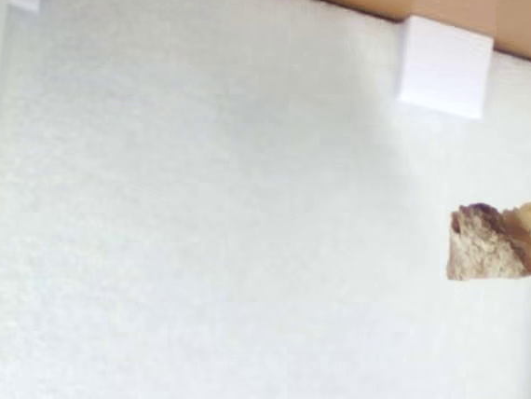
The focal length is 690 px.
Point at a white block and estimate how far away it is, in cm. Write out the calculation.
Location: (447, 50)
Edges: (433, 109), (453, 26)
Size in the image = √((453 - 433)² + (109 - 26)²) = 85 px
Actual size ≈ 6.6 cm
Depth = focal length × actual size / size in the image = 690 × 6.6 / 85 = 53.6 cm
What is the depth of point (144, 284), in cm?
48.3
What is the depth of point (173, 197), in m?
0.49
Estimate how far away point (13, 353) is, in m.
0.46
